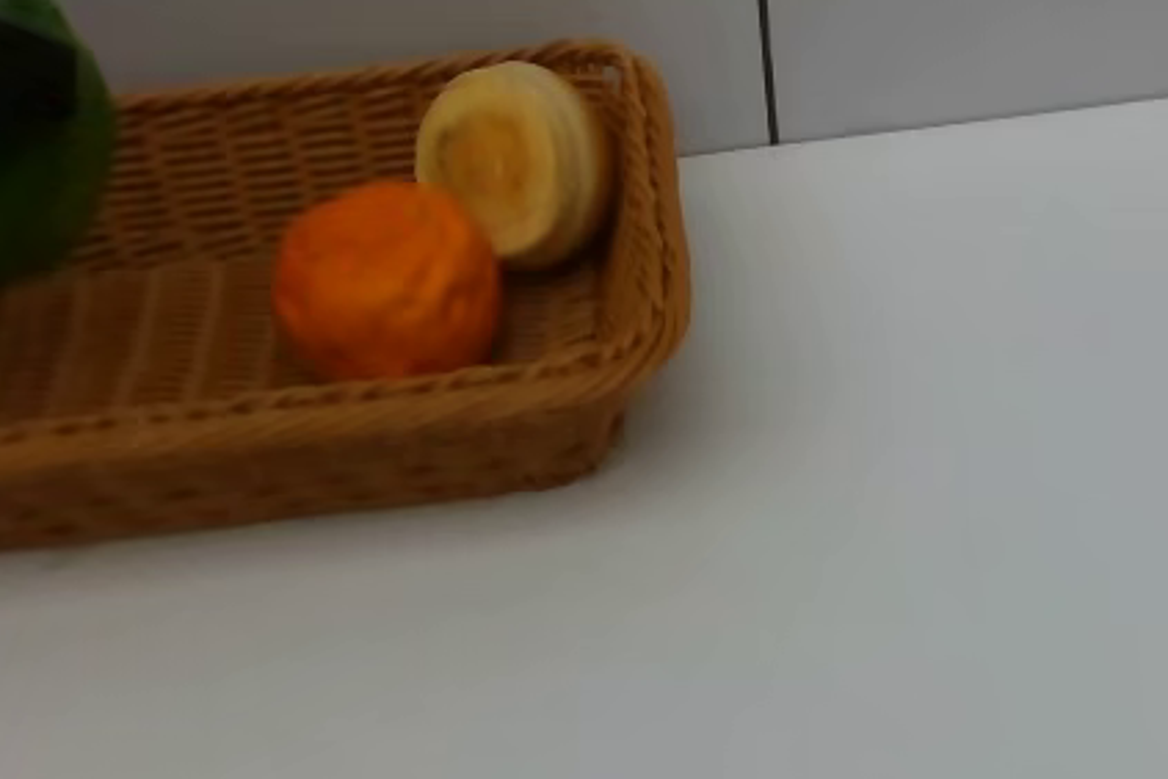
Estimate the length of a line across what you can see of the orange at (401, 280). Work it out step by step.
Real size: about 7.1 cm
Opposite edges: (274, 280), (498, 280)
Size in the image = 498 - 274 = 224 px
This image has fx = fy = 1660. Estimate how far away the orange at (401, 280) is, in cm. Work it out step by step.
Distance = focal length * real size / size in the image = 1660 * 7.1 / 224 = 52.6 cm
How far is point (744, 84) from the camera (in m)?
0.66
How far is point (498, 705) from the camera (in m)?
0.48
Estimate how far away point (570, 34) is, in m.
0.63
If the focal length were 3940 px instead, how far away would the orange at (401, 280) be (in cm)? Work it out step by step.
Distance = focal length * real size / size in the image = 3940 * 7.1 / 224 = 124.9 cm
